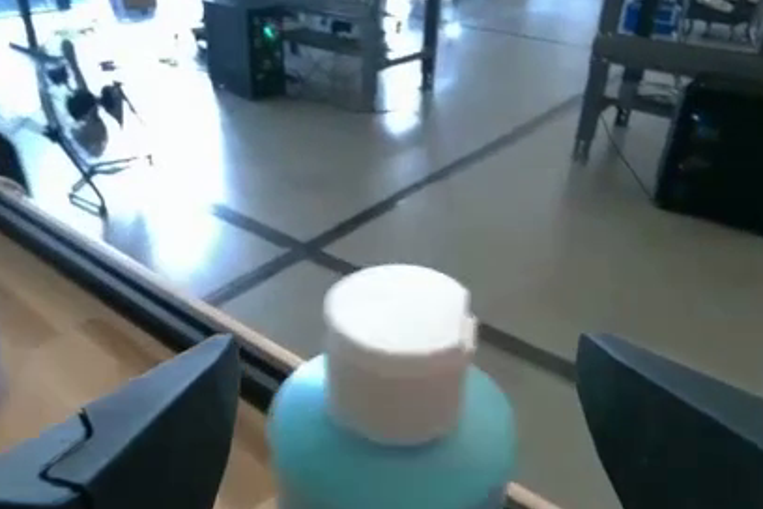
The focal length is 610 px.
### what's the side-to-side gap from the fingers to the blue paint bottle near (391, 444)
Left by 0.006 m

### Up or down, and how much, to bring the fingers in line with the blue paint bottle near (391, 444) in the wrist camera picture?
Down by 0.013 m

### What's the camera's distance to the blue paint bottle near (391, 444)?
0.108 m

